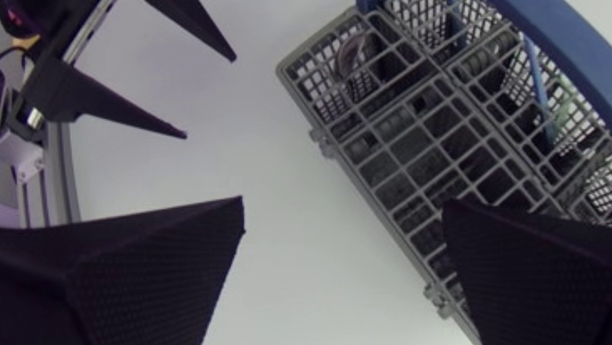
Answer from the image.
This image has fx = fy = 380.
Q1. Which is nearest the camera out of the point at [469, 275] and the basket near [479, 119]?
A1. It's the point at [469, 275].

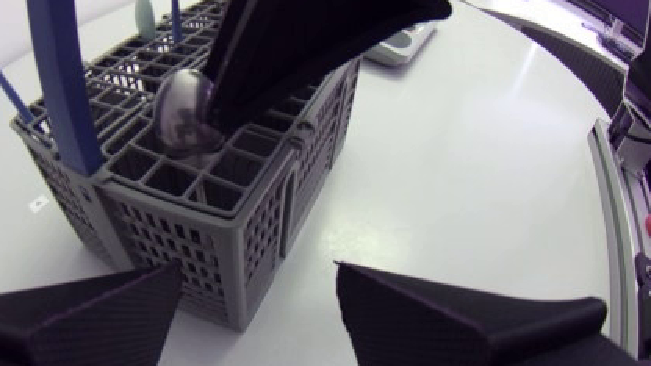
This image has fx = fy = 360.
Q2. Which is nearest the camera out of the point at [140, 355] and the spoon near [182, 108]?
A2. It's the point at [140, 355].

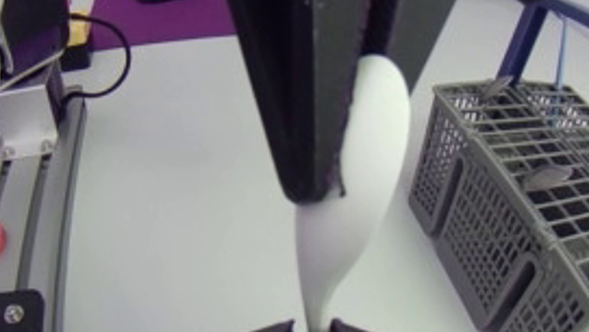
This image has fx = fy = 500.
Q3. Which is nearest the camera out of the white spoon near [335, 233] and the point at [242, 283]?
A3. It's the white spoon near [335, 233].

